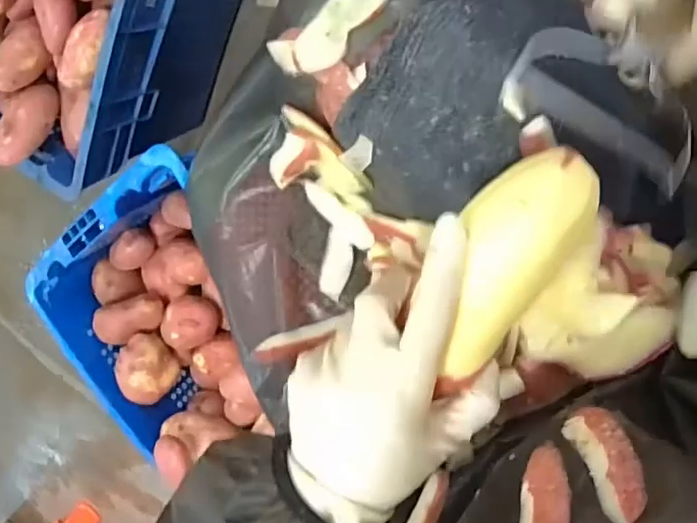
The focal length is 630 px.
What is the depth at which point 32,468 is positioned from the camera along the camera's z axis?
1.643m

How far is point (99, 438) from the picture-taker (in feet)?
4.824

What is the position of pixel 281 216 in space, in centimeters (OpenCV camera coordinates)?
(-4.6, -3.0, 43.0)

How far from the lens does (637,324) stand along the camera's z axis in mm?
304

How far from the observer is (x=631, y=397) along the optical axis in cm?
30.6

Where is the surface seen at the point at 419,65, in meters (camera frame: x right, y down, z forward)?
(0.036, -0.106, 0.327)

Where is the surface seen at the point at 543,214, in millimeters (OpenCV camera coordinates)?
(85, -20, 263)

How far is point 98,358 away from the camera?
82.4 centimetres

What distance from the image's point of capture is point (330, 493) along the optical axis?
29.5 cm

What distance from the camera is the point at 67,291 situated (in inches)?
31.76

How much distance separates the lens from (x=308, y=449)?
30.4cm

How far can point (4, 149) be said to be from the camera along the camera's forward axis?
657 millimetres
